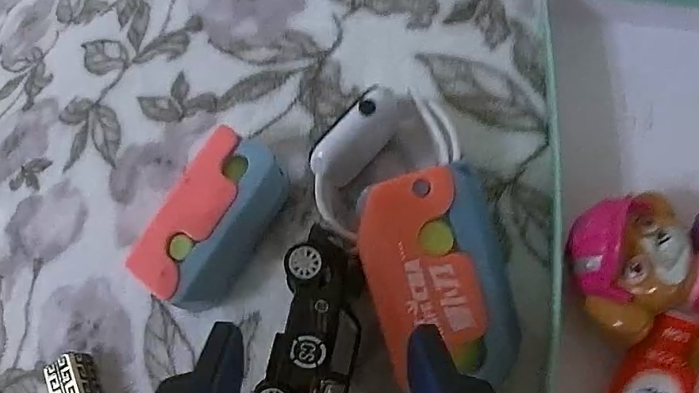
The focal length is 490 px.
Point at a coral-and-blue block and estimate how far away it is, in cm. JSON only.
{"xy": [212, 226], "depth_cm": 17.8}
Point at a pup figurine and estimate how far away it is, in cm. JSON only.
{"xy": [667, 259], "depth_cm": 11.0}
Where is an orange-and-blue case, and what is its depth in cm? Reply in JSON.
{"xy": [431, 274], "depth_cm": 13.6}
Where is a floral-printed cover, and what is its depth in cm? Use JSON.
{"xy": [169, 28], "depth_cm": 25.5}
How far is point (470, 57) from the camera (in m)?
0.193
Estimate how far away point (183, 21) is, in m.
0.253
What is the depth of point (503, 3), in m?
0.197
